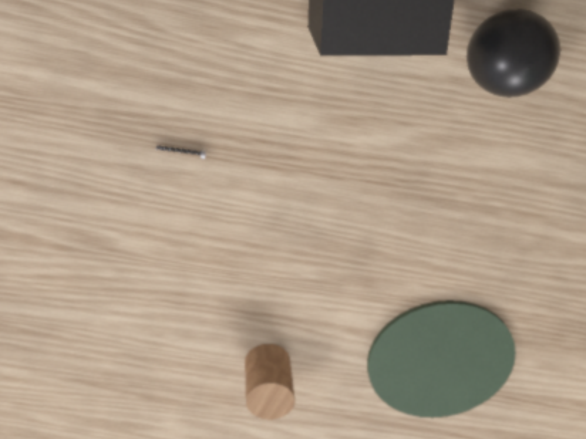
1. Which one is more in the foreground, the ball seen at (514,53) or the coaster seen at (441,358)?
ball
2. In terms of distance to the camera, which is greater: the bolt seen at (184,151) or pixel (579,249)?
pixel (579,249)
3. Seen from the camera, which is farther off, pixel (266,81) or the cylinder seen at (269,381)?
cylinder seen at (269,381)
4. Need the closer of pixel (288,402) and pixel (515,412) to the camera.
pixel (288,402)
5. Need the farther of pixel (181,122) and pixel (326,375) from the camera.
pixel (326,375)
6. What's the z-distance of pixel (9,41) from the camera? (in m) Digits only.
0.313
